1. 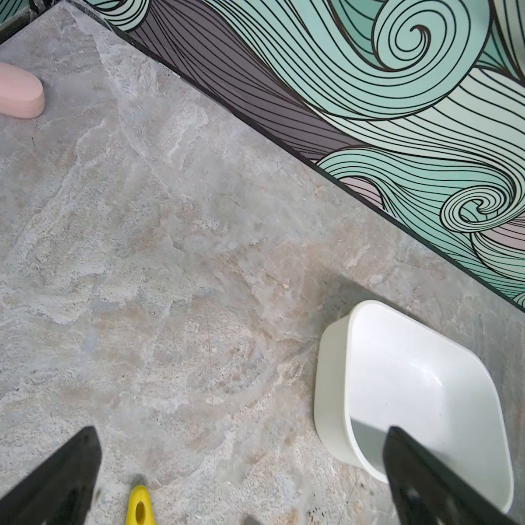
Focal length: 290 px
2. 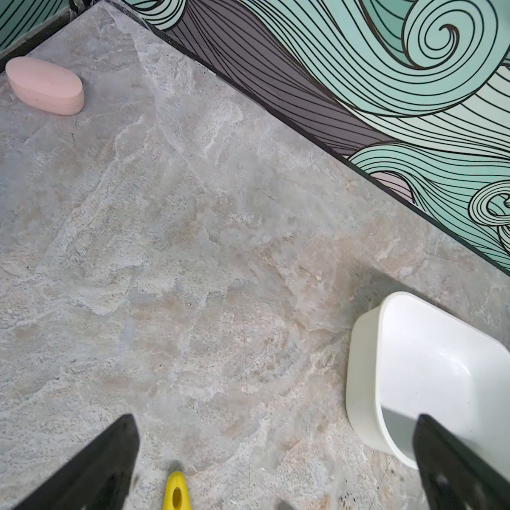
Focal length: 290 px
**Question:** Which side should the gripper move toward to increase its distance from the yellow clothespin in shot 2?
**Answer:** right

